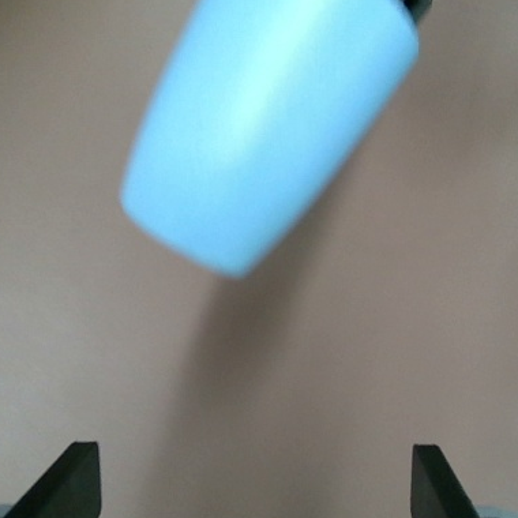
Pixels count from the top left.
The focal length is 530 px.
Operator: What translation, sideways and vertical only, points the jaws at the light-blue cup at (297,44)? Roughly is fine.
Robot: 12 mm to the right / 138 mm up.
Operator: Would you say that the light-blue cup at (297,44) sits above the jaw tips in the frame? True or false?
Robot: True.
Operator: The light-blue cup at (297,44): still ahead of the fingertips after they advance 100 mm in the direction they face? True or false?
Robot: False.
